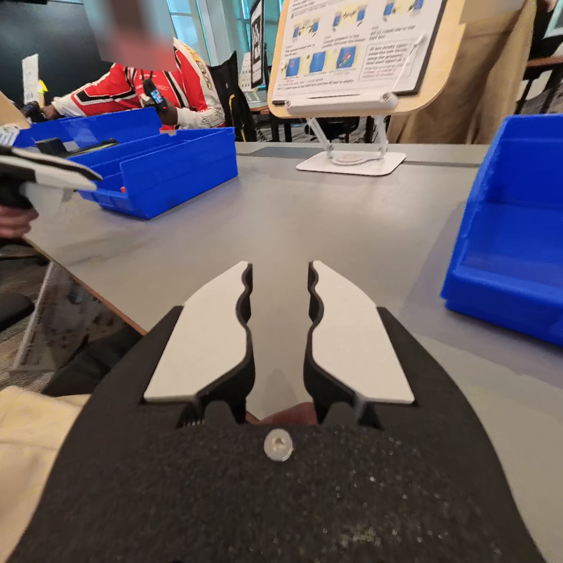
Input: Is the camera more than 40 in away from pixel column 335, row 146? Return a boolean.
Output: False
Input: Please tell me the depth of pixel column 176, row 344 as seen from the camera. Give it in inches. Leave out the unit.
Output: 3.0
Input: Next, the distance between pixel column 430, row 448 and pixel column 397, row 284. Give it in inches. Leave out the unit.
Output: 8.2
